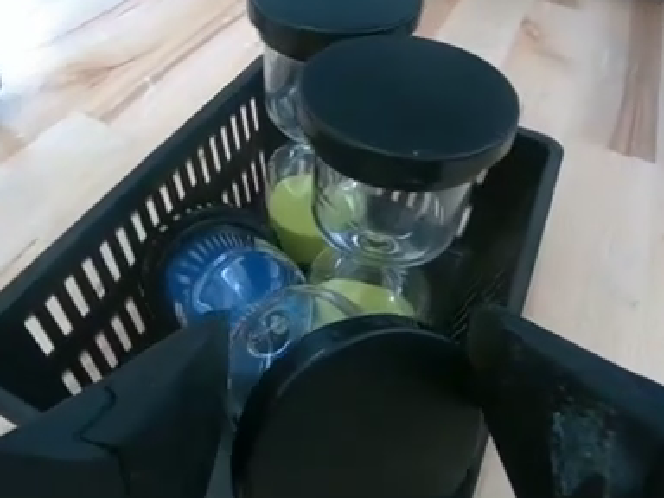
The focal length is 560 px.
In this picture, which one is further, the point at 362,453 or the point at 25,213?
the point at 25,213

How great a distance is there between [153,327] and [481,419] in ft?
0.339

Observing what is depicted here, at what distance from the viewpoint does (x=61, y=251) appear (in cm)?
13.9

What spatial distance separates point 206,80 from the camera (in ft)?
0.948

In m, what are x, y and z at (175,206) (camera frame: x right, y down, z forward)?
(-0.049, -0.013, 0.173)

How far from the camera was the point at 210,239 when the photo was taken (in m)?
0.160

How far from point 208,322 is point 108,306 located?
7.4 cm

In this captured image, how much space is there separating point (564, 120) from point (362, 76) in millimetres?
218

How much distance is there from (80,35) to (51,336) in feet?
0.763

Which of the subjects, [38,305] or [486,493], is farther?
[486,493]

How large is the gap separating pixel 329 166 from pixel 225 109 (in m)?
0.092

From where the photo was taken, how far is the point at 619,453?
6.6 cm

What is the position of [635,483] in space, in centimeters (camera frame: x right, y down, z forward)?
(3.4, 2.6, 6.4)

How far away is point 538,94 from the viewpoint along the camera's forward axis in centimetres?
30.9

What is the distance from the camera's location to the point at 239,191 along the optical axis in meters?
0.202

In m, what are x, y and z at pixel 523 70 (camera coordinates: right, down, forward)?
(0.110, -0.104, 0.325)

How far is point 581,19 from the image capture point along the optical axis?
378 millimetres

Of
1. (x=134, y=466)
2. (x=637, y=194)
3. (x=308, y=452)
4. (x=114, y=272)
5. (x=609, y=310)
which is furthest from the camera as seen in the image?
(x=637, y=194)

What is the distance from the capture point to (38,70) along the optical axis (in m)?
0.280

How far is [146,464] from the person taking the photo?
63 mm

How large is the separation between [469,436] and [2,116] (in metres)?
0.253

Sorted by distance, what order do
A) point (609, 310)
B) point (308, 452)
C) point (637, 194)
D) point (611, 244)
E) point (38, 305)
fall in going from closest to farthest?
1. point (308, 452)
2. point (38, 305)
3. point (609, 310)
4. point (611, 244)
5. point (637, 194)
